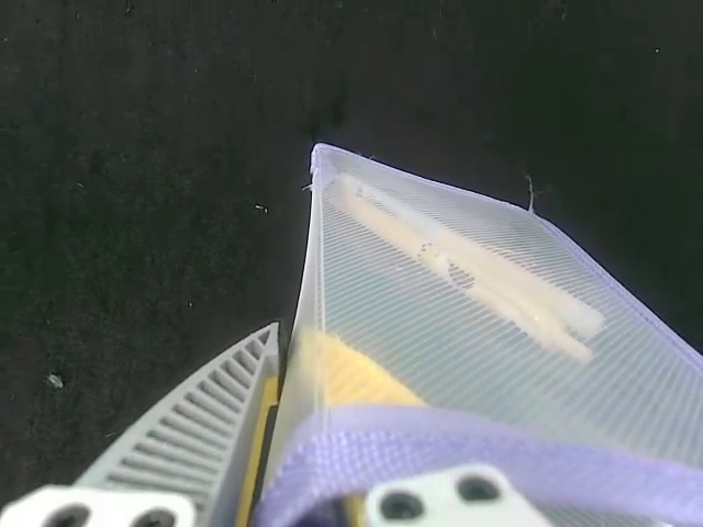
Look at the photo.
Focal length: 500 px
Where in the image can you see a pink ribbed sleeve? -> I don't see a pink ribbed sleeve.
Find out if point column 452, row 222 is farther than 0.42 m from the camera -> nope
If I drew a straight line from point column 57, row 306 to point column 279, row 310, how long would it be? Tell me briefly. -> The distance separating point column 57, row 306 and point column 279, row 310 is roughly 0.108 m.
